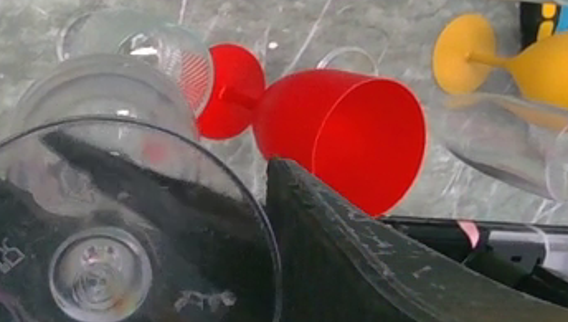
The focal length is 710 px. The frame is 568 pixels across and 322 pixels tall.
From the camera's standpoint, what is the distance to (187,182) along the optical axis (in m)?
0.129

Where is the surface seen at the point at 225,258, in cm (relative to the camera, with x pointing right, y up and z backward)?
(-1.1, -1.7, -13.1)

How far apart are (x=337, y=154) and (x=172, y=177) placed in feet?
1.166

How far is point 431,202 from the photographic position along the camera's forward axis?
71.9 cm

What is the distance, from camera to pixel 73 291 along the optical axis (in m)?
0.122

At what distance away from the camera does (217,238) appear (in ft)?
0.428

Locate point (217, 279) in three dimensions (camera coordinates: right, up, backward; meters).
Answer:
(-0.012, -0.021, -0.130)

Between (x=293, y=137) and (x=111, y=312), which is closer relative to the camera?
(x=111, y=312)

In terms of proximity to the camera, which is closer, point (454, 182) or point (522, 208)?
point (454, 182)

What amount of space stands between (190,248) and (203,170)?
1.4 cm

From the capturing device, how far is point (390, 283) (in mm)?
89

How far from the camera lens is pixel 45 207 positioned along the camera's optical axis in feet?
0.399

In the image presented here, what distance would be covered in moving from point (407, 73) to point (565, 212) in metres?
0.298

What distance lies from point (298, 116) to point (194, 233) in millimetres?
293

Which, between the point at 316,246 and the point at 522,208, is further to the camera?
the point at 522,208

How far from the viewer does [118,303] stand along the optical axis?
0.409ft

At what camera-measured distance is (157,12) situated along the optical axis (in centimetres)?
50.2
